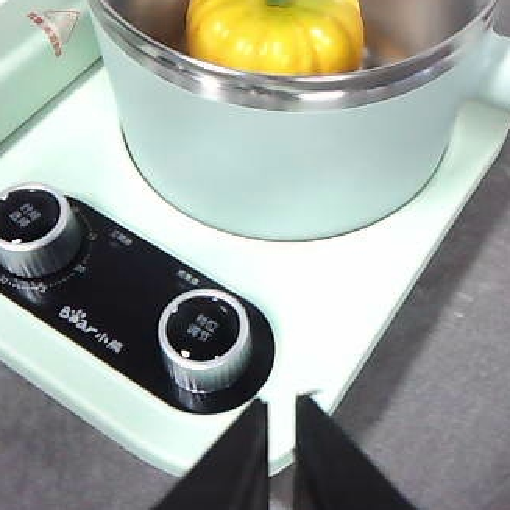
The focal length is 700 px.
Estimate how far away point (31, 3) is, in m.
0.32
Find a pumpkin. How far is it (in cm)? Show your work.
Location: (275, 16)
Edges: (188, 6), (362, 23)
Size in the image = sqrt((362 - 188)^2 + (23 - 6)^2) = 175 px
Physical size: about 7.5 cm
Depth = focal length * physical size / size in the image = 700 * 7.5 / 175 = 30.0 cm
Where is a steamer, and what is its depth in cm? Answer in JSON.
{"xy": [298, 152], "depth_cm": 24.5}
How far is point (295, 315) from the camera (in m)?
0.28
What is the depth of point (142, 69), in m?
0.24
